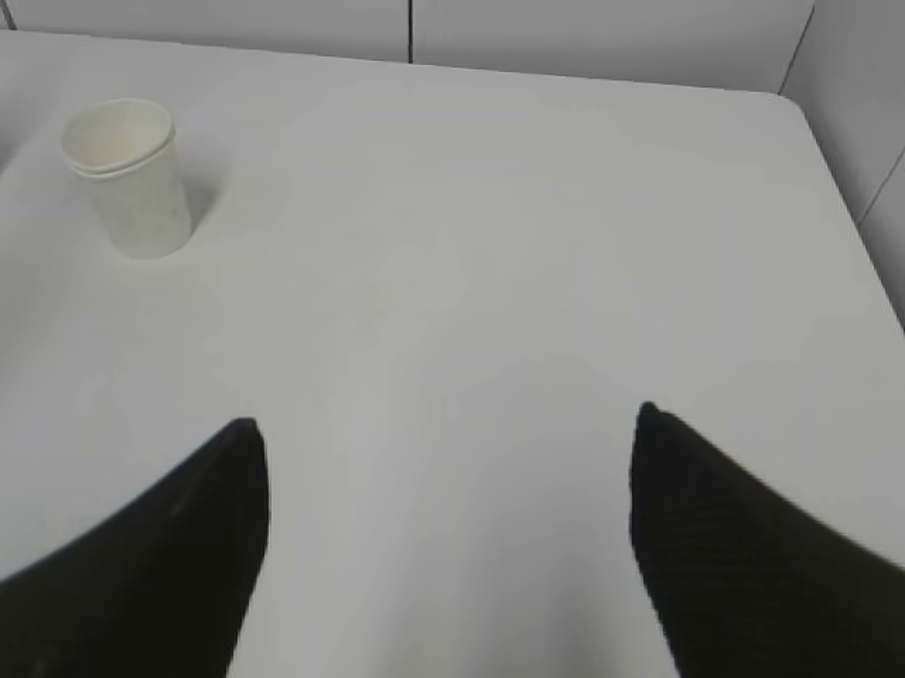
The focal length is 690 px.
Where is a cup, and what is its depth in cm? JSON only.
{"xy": [129, 175], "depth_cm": 43.3}
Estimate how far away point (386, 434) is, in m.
0.405
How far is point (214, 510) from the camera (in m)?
0.094
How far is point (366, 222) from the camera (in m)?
0.530
